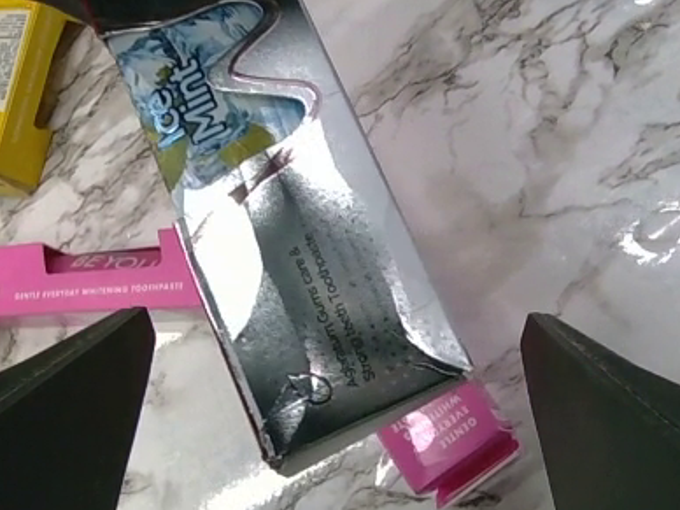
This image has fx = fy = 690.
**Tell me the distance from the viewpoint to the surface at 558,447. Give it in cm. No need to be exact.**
Looks like 12cm.

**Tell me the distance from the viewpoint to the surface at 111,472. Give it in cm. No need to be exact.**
Looks like 13cm.

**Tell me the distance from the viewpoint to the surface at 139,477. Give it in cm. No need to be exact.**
Looks like 30cm.

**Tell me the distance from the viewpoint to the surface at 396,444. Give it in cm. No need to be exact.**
Looks like 23cm.

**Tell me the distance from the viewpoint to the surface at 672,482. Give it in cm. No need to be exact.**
Looks like 8cm.

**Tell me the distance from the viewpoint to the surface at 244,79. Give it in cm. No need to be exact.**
Looks like 15cm.

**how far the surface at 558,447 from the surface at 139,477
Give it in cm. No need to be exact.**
Straight line: 23cm.

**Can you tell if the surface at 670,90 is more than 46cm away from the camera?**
no

